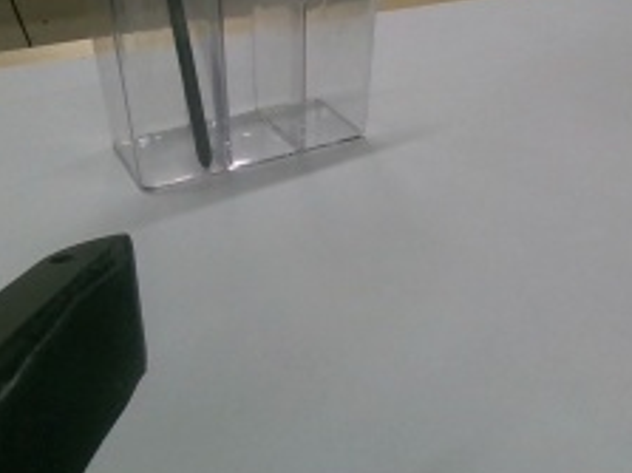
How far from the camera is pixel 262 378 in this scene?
0.210 m

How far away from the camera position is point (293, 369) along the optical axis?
21.2 centimetres

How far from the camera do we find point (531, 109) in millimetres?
381

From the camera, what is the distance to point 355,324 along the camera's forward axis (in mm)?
229

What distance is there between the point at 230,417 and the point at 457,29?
1.330ft

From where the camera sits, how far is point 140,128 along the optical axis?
27.6 cm

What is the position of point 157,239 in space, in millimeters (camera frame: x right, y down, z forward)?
(-67, 1, 269)

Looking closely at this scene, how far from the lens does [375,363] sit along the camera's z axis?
0.705 ft

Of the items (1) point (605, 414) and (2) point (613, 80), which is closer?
(1) point (605, 414)

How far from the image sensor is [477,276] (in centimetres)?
25.2

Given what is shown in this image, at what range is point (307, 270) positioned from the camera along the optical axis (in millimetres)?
253

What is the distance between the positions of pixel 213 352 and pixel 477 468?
0.313ft

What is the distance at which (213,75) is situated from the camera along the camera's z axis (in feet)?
0.904

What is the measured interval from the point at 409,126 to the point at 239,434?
22.2cm

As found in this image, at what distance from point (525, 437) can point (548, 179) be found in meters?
0.163

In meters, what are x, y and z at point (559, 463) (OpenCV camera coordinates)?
(0.074, 0.069, 0.184)

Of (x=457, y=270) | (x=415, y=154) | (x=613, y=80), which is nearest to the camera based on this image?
(x=457, y=270)

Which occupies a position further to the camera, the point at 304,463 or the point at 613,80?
the point at 613,80

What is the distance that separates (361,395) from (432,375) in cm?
2.6

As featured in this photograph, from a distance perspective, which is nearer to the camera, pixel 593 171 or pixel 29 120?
pixel 593 171

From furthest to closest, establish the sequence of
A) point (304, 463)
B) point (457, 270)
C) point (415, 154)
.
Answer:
point (415, 154) > point (457, 270) > point (304, 463)

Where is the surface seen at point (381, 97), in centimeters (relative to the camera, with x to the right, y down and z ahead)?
(4.2, -8.9, 38.8)

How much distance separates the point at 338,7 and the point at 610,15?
1.243ft
